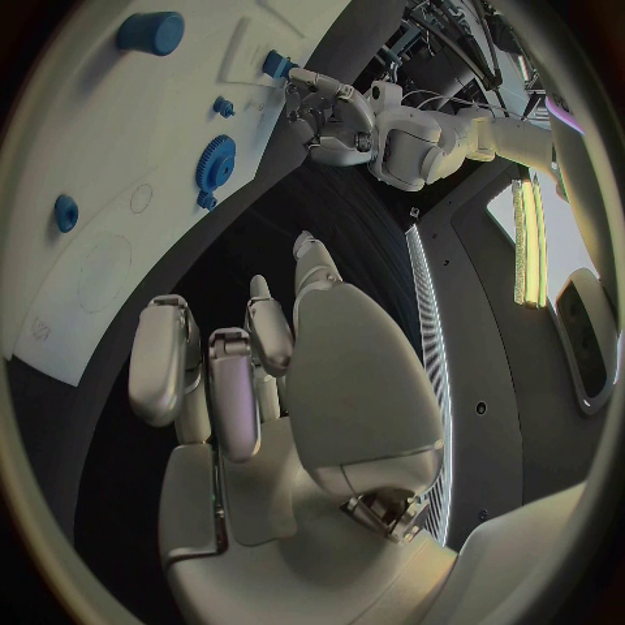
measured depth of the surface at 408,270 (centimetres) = 208
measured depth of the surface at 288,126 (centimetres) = 30
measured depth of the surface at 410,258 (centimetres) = 240
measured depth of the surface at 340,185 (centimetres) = 168
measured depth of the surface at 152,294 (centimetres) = 20
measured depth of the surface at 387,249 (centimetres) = 181
